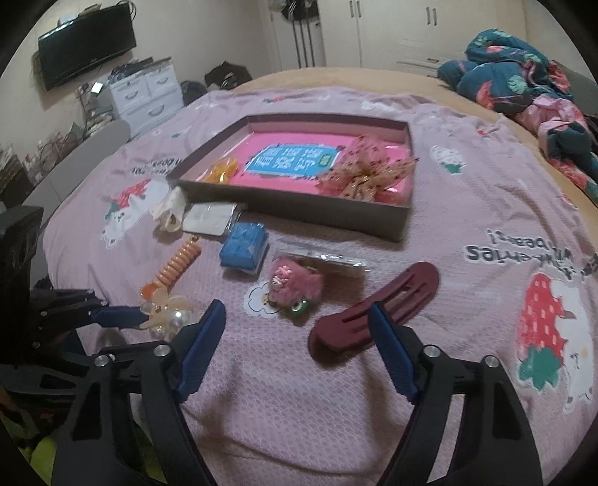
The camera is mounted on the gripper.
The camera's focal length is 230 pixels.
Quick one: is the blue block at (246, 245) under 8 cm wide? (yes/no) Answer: yes
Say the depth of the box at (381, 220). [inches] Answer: Around 7.4 in.
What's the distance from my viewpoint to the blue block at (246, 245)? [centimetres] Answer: 18.3 cm.
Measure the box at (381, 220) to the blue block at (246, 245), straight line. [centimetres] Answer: About 11.6 cm.
